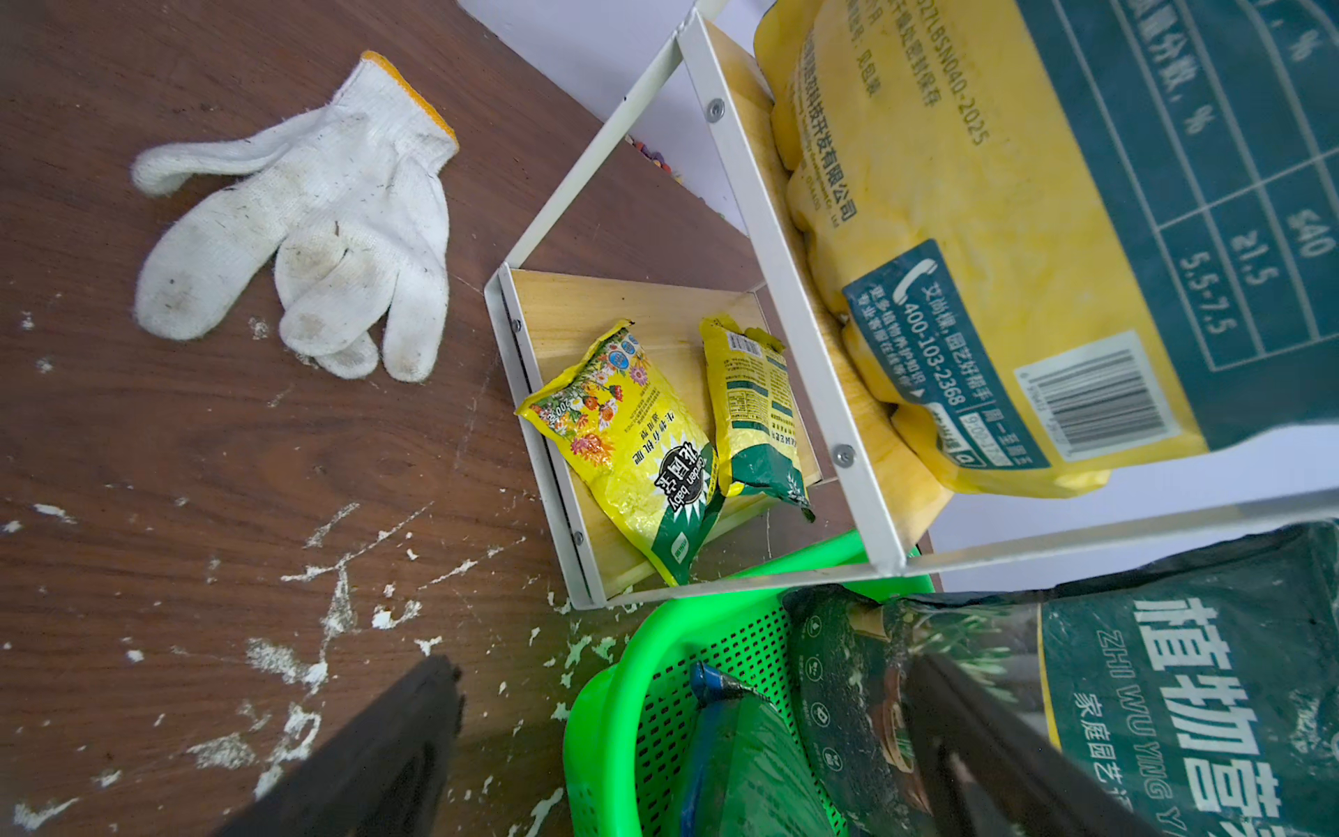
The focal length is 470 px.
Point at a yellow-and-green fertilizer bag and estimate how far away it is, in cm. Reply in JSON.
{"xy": [634, 446], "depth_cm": 28.7}
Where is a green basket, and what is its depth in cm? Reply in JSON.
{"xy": [630, 725], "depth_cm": 18.3}
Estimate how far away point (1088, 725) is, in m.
0.27
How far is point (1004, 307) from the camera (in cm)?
12.6
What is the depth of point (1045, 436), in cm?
13.8
